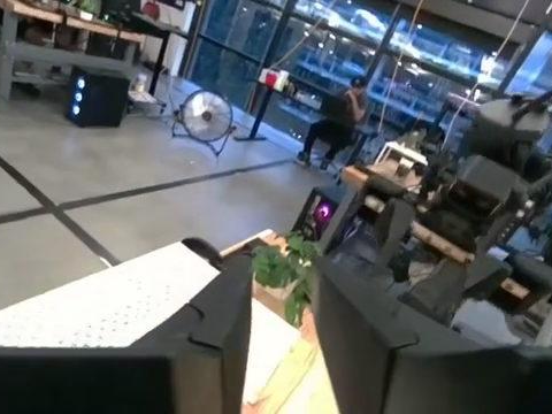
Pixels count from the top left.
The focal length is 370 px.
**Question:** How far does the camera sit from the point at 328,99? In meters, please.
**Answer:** Approximately 4.511 m.

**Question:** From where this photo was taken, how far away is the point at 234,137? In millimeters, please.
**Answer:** Approximately 4978 mm.

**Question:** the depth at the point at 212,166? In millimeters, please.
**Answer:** Approximately 3794 mm.

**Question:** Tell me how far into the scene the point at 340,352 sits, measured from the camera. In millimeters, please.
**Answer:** Approximately 82 mm.

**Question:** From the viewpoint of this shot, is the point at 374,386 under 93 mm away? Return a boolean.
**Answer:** True

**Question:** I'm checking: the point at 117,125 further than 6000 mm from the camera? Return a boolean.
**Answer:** False

